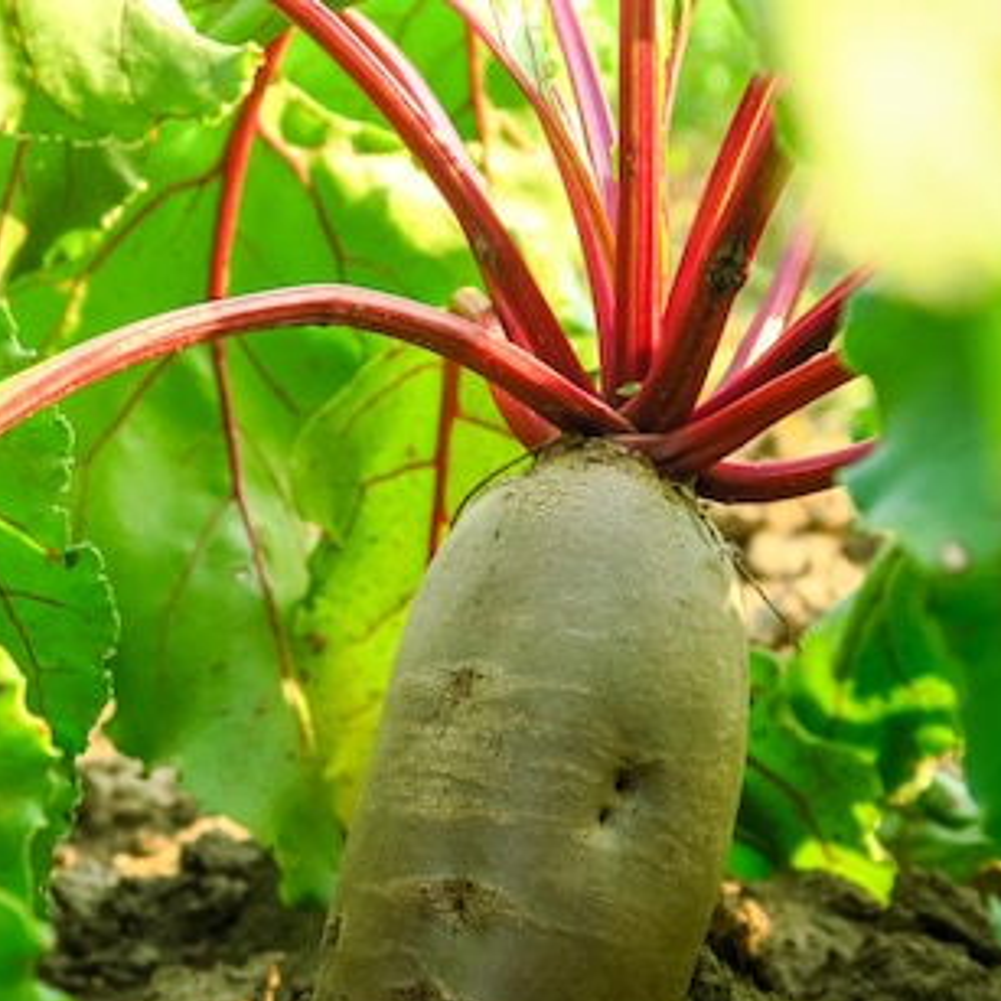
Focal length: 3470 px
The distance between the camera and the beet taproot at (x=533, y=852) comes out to 23.9 inches.
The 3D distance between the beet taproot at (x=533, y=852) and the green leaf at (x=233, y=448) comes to 7.2 inches.
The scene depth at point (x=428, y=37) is 31.2 inches.
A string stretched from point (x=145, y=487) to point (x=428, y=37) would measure 5.0 inches.
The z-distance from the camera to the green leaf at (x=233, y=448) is 30.1 inches.
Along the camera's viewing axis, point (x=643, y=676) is 24.1 inches out.
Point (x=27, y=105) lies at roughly 25.6 inches from the camera.
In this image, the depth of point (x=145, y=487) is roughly 29.8 inches.
